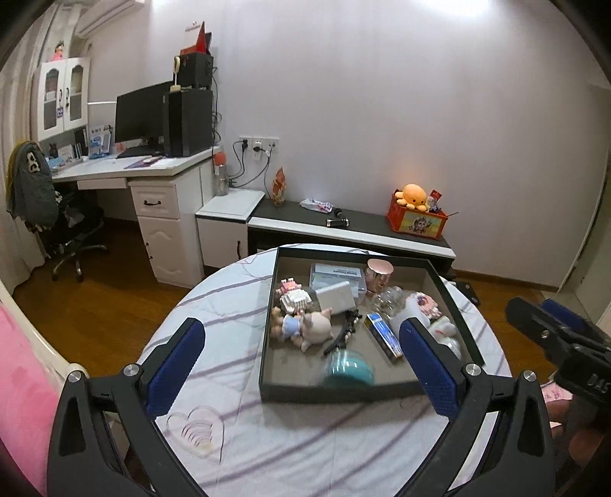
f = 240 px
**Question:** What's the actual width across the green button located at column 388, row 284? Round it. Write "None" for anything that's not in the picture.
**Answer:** None

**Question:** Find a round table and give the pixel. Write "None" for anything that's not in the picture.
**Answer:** column 306, row 451

